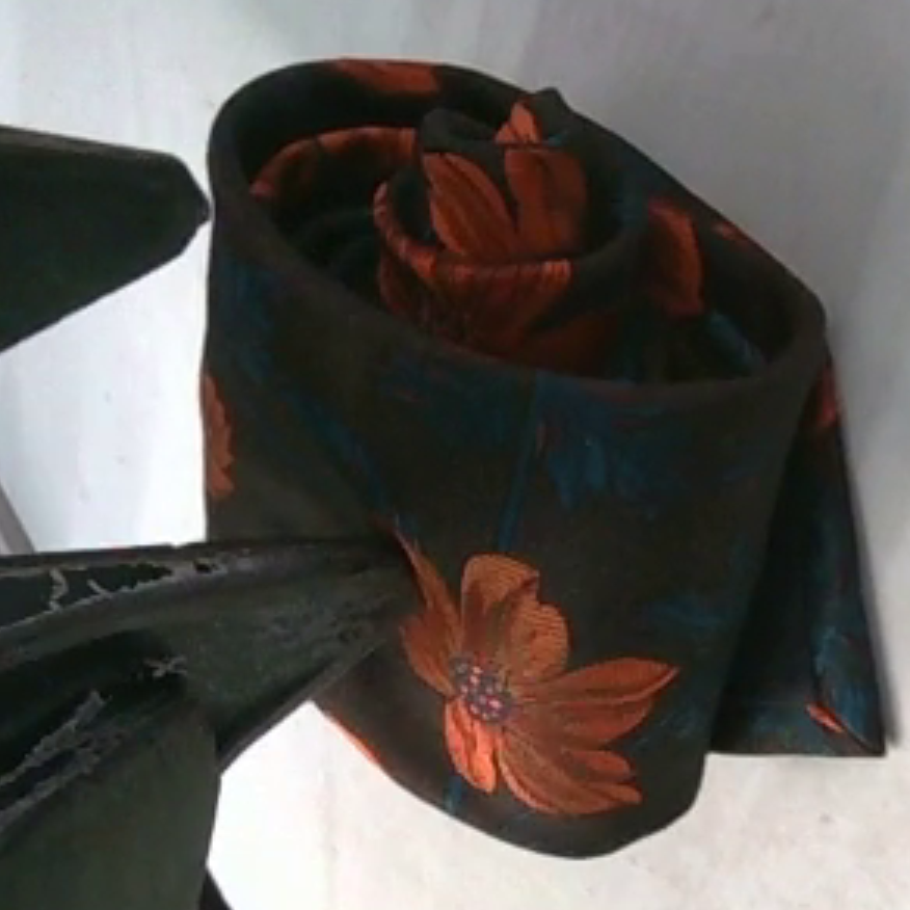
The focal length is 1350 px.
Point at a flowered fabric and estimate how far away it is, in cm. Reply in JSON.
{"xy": [515, 372], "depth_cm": 13.4}
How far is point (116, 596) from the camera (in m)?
0.13
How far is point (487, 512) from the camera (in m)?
0.14
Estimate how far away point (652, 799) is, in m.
0.17
